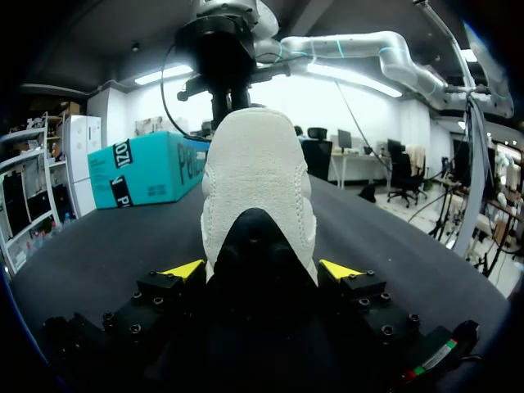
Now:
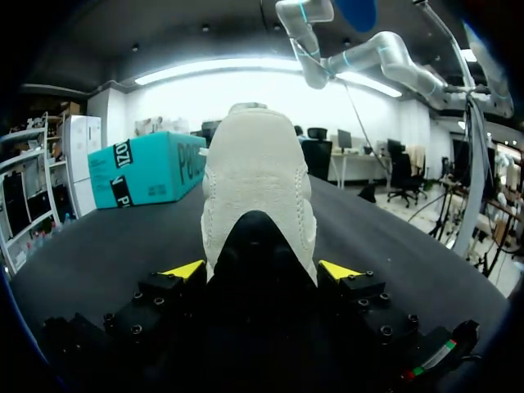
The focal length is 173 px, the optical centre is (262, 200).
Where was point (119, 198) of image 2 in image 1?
[118, 198]
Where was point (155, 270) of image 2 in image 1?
[154, 270]
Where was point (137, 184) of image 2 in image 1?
[136, 184]
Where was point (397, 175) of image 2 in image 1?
[397, 175]
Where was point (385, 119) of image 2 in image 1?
[385, 120]
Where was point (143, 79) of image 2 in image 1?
[143, 78]
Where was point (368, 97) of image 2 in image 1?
[368, 97]
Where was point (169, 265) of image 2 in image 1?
[169, 265]
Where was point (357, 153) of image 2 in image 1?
[357, 153]
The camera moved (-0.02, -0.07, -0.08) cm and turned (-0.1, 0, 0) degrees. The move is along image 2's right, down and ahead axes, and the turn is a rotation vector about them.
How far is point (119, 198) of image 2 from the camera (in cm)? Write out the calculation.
Same point in image 1: (118, 198)
Lens distortion: too large to triangulate
Estimated depth ≈ 32.4 cm
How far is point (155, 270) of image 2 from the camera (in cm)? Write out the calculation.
Same point in image 1: (154, 270)
Lens distortion: too large to triangulate
Estimated depth ≈ 13.6 cm
